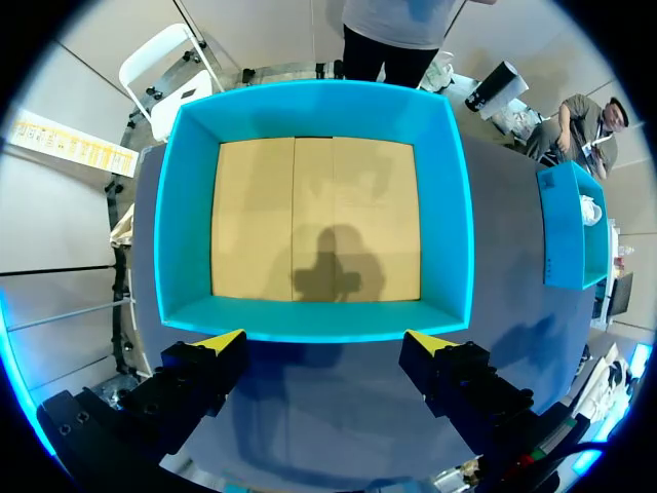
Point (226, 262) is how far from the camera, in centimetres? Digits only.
33.7
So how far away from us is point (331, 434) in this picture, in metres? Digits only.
0.343
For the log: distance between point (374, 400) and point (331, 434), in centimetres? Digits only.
13.4
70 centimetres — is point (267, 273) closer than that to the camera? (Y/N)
Y
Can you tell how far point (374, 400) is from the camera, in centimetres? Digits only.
34.4
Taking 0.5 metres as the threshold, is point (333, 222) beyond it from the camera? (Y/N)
N
